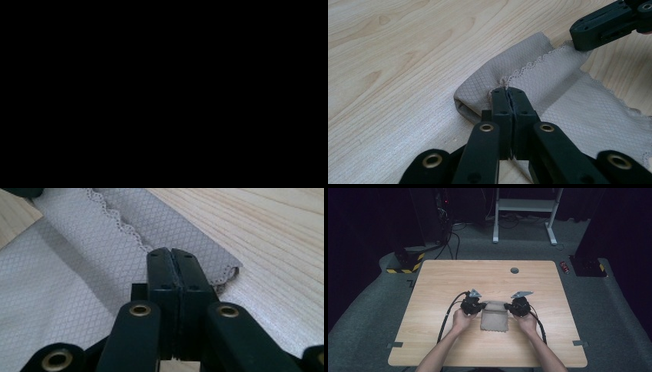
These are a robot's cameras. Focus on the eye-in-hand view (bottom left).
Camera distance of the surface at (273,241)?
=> As far as I can tell, the surface at (273,241) is 6.0 in from the camera.
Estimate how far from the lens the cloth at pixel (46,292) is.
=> From where the picture was taken, the cloth at pixel (46,292) is about 5.5 in away.
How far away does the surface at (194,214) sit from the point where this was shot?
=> The surface at (194,214) lies at roughly 6.5 in from the camera.
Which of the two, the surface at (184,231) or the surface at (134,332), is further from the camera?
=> Comparing the surface at (184,231) with the surface at (134,332), the object at greater depth is the surface at (184,231).
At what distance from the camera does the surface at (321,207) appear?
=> The distance between the lens and the surface at (321,207) is 6.3 in.
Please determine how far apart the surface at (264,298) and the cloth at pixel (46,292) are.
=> The distance separating the surface at (264,298) and the cloth at pixel (46,292) is roughly 4.6 in.
